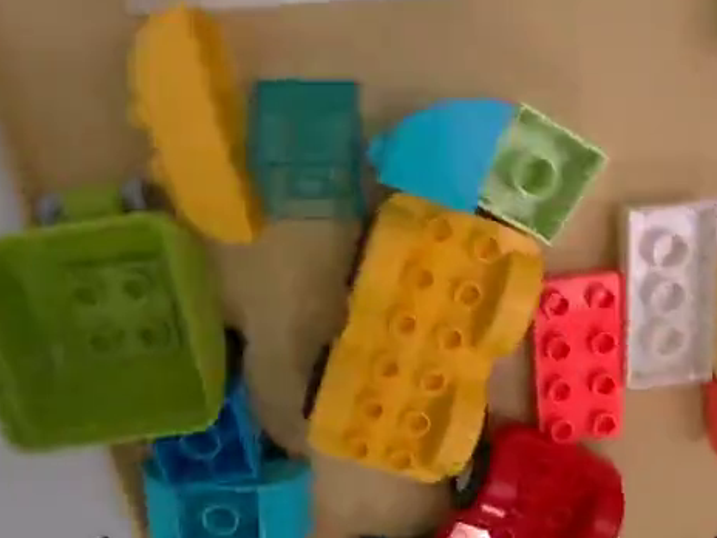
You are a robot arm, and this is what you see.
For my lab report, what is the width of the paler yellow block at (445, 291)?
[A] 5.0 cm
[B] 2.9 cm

[A]

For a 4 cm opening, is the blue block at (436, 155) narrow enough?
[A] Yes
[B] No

[A]

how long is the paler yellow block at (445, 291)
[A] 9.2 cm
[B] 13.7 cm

[A]

